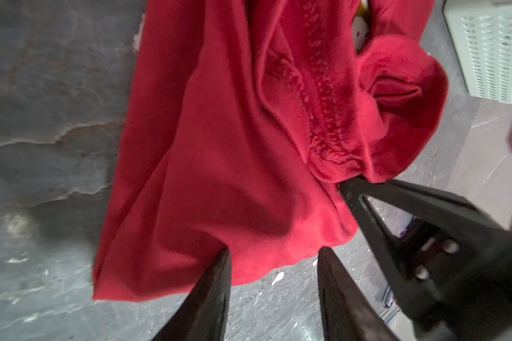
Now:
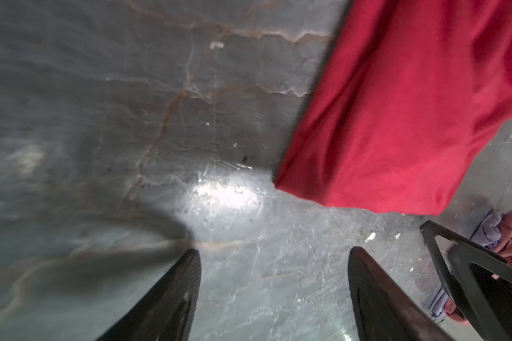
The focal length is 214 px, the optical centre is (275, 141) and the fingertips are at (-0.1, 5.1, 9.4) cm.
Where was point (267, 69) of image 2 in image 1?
[16, 183]
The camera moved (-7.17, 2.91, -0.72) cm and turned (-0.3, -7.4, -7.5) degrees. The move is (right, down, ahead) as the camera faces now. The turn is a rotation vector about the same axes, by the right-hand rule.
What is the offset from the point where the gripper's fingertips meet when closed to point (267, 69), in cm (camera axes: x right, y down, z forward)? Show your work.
Same point in image 1: (16, 183)
Lens distortion: small
With the camera's turn undone = (16, 183) rotated by (0.3, 7.4, 7.5) degrees = (73, 148)
Parallax in x = 73 − 267 = -194 px
Pixels from centre = 73 − 275 = -202 px
Depth = (focal length × move right − pixels from centre × move ahead) ÷ parallax = (214 × (-7.17) − (-202) × (-0.72)) ÷ (-194) = (-1534.38 − 145.44) ÷ (-194) = -1679.82 ÷ (-194) = 8.7 cm
Right of the camera ≈ -0.3 cm
Down from the camera ≈ -2.7 cm
Offset = (right, down, depth) − fingertips = (-0.3, -2.7, 8.7) − (-0.1, 5.1, 9.4) = (-0.2, -7.8, -0.7) cm
Is that point where the fingertips would close? no
